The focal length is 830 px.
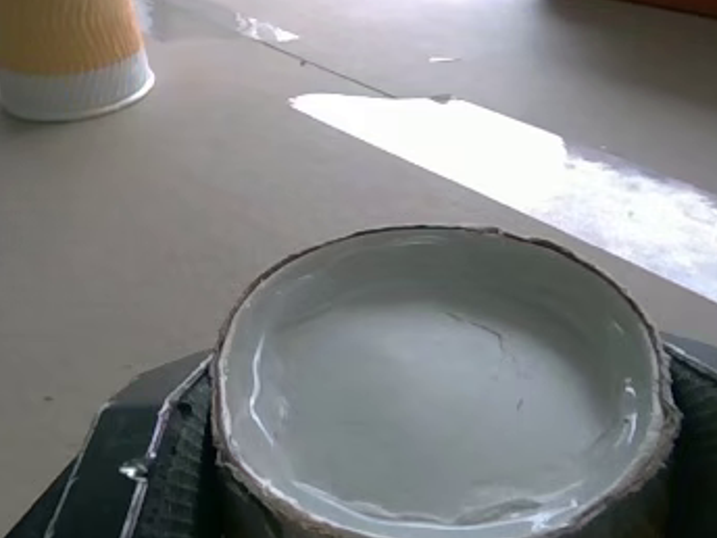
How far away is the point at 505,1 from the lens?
458 millimetres

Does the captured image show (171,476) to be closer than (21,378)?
Yes

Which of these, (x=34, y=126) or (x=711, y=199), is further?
(x=34, y=126)

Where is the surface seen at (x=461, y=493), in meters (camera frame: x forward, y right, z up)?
(0.078, 0.010, -0.021)

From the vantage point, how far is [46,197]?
0.960 feet

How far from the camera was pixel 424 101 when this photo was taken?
0.344 meters

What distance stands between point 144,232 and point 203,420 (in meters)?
0.187

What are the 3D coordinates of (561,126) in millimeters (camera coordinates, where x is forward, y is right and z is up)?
(317, 78, 55)

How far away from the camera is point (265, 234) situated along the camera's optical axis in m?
0.260

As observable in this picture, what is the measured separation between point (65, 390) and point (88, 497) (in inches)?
5.64

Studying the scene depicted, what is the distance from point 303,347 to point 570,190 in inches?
7.74

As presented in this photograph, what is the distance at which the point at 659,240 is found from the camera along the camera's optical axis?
24.4cm

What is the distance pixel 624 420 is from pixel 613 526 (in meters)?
0.012

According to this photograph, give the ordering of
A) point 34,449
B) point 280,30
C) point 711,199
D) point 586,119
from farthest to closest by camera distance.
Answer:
point 280,30 → point 586,119 → point 711,199 → point 34,449

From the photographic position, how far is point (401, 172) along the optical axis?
29.0cm

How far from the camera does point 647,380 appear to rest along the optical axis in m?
0.086

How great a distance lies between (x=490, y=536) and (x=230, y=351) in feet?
0.119

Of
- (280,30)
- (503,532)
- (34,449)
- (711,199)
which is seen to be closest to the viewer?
(503,532)

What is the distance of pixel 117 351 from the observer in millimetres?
215

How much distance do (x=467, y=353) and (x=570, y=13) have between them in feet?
1.268

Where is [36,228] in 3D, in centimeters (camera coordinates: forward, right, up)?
(27.3, -10.7, 1.4)

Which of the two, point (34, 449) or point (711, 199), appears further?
point (711, 199)

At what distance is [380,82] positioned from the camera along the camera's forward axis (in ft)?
1.199
